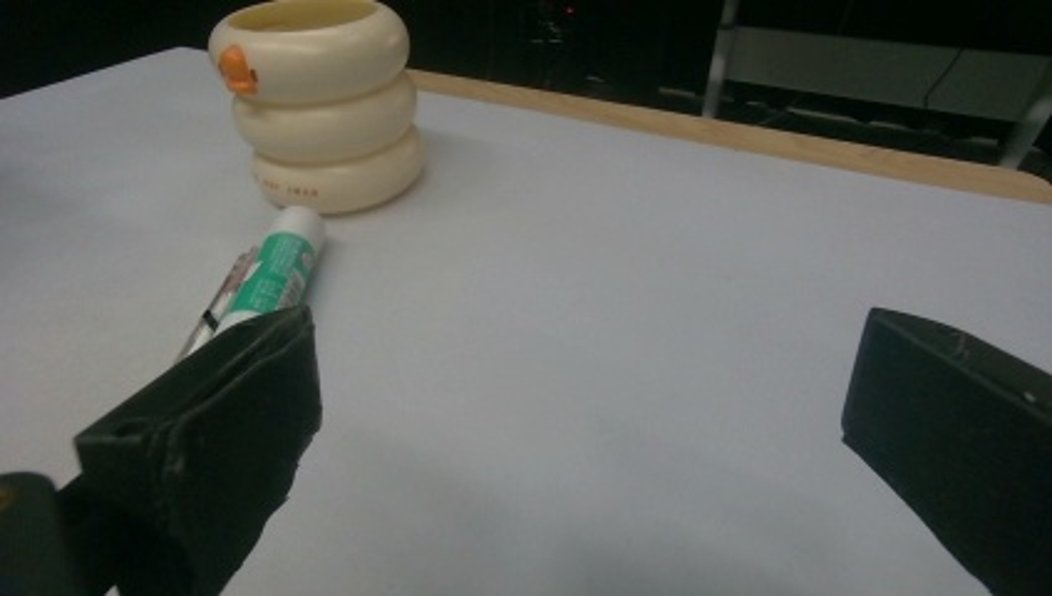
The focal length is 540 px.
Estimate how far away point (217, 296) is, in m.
0.253
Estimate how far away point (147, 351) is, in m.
0.232
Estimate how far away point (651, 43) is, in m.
1.702
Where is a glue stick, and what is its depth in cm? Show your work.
Pixel: (291, 249)
Opposite edges: (253, 265), (301, 290)
Apparent size = sqrt((301 - 253)^2 + (290 - 265)^2) = 54 px
Real size: about 2.4 cm
Distance = focal length * real size / apparent size = 540 * 2.4 / 54 = 24.0 cm
